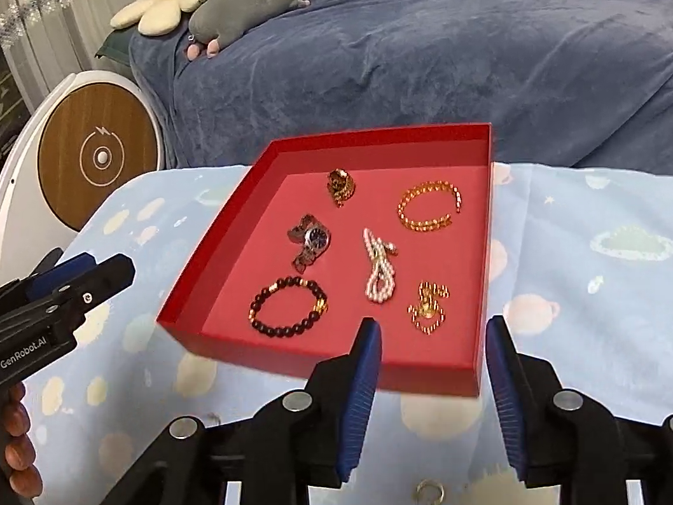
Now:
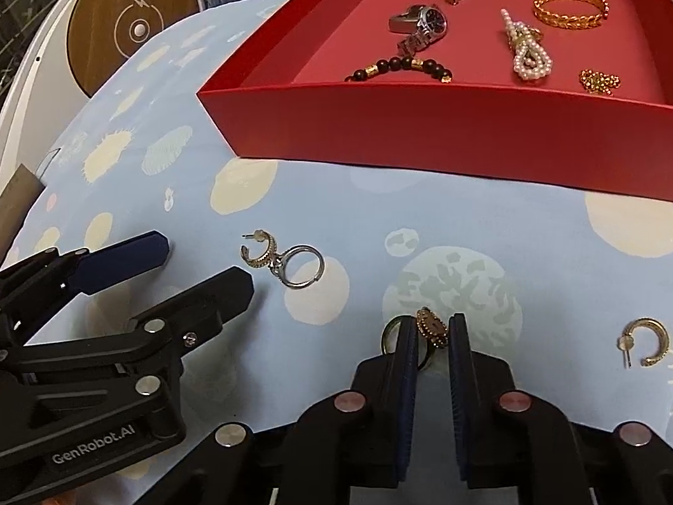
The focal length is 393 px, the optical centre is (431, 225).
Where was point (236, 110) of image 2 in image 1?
[183, 335]
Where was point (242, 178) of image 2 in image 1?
[195, 371]
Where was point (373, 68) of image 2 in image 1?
[274, 286]
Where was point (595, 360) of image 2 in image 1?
[397, 503]
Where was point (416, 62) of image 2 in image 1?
[303, 281]
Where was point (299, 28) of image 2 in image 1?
[222, 245]
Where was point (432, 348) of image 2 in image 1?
hidden
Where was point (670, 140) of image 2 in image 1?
[439, 375]
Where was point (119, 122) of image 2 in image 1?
hidden
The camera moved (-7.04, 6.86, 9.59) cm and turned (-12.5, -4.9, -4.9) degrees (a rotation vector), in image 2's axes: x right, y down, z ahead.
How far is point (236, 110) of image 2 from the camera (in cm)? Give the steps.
In image 1: (183, 335)
Lens distortion: too large to triangulate
Depth ~ 17.2 cm
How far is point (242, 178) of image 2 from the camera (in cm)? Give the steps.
In image 1: (195, 371)
Lens distortion: too large to triangulate
Depth ~ 20.1 cm
